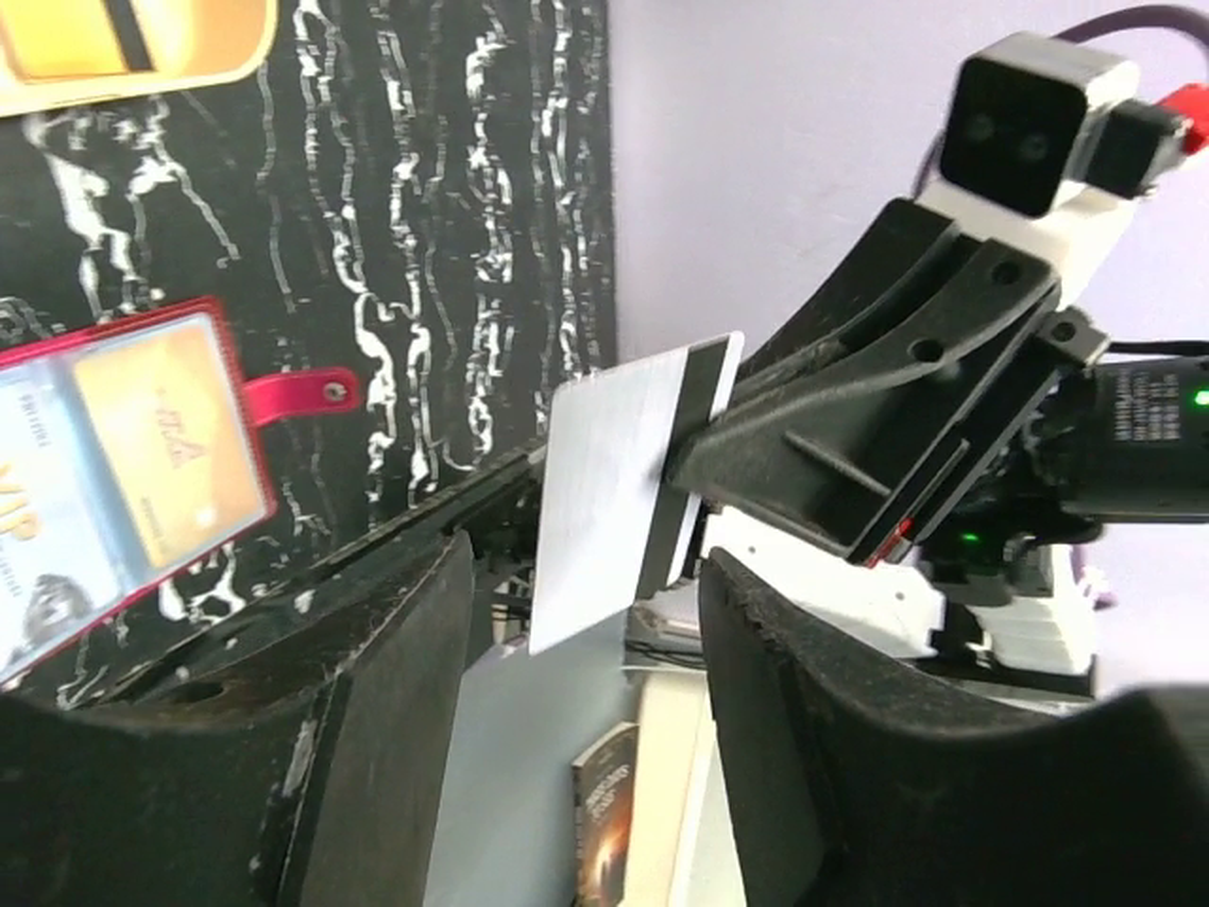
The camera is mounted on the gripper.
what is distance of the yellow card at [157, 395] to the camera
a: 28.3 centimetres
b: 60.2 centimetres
a

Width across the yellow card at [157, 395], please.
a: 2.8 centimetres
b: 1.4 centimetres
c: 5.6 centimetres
c

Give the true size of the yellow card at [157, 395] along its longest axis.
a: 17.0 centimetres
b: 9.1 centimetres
b

